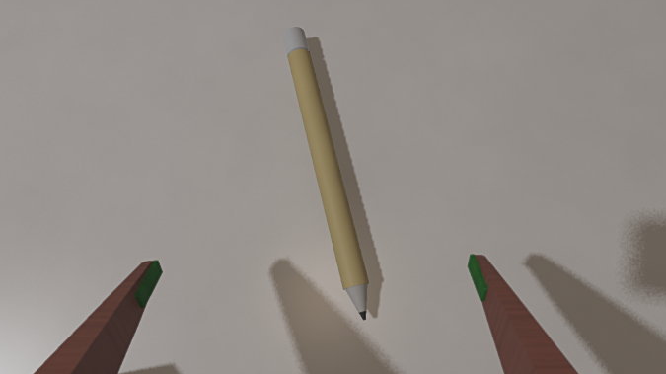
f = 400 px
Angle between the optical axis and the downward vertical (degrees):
19
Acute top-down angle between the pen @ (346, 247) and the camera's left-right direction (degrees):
77
